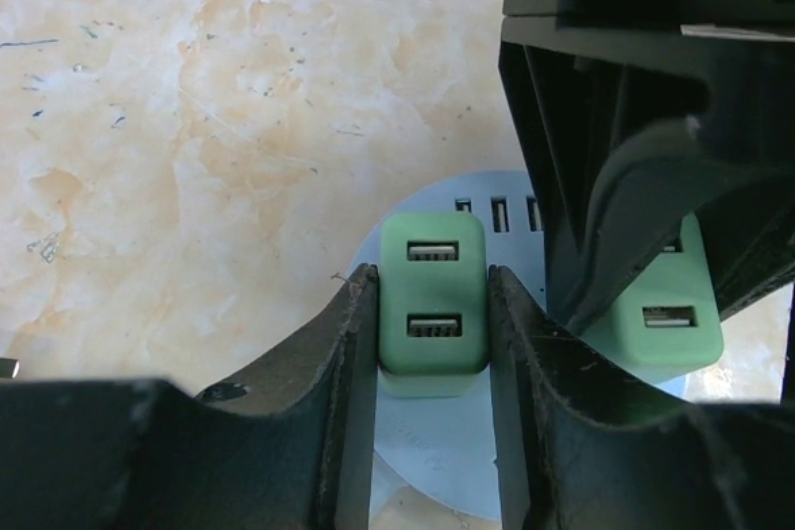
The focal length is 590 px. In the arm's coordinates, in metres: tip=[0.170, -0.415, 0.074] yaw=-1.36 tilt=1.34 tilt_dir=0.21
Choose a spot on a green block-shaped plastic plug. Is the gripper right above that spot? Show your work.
Green block-shaped plastic plug: pixel (432, 256)
Spot straight below the gripper: (436, 281)
Error right in the image ≈ -0.001 m
Error up in the image ≈ 0.002 m
Image right, in the arm's axes = (cos(yaw), sin(yaw)) = (cos(-1.36), sin(-1.36)) = (0.209, -0.978)
Image up, in the arm's axes = (-sin(yaw), cos(yaw)) = (0.978, 0.209)
Move = error right × image right + error up × image up = -0.001 × (0.209, -0.978) + 0.002 × (0.978, 0.209) = (0.002, 0.001) m
Goal = tip + move = (0.170, -0.415) + (0.002, 0.001) = (0.172, -0.414) m
Length of the move = √(0.002² + 0.001²) = 0.002 m
Lined up (within 0.02 m)? 0.002 < 0.02, so yes
